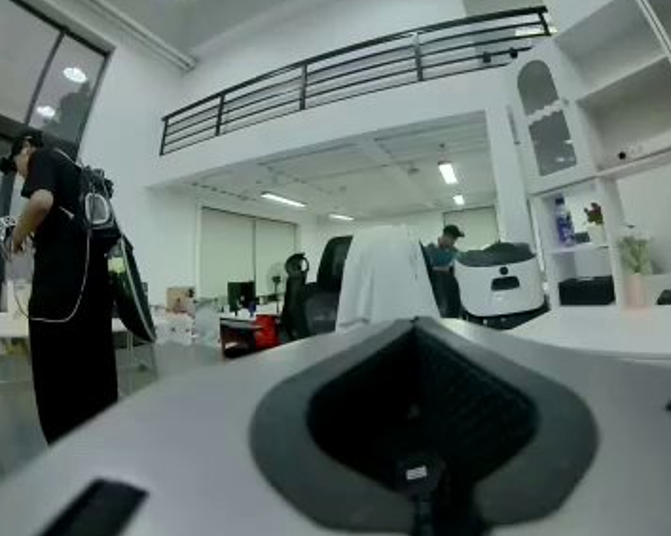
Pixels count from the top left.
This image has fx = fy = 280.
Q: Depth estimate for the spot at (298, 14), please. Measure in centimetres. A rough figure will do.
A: 331 centimetres
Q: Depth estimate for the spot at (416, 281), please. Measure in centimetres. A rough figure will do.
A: 80 centimetres
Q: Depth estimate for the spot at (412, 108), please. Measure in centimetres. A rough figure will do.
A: 242 centimetres
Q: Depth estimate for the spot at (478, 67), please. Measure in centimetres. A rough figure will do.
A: 229 centimetres
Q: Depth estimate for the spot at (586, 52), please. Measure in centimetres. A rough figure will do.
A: 69 centimetres
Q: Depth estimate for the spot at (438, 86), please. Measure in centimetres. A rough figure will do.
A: 227 centimetres
